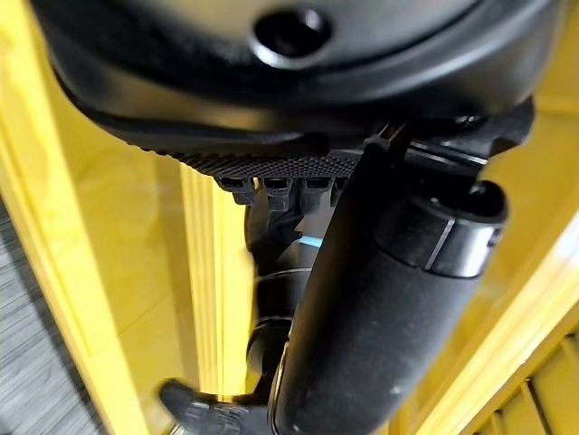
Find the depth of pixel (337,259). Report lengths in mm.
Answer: 71 millimeters
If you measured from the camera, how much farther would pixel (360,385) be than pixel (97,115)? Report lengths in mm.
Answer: 21 millimeters
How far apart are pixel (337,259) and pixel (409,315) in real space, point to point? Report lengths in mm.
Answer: 22 millimeters
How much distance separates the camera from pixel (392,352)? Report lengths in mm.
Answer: 74 millimeters
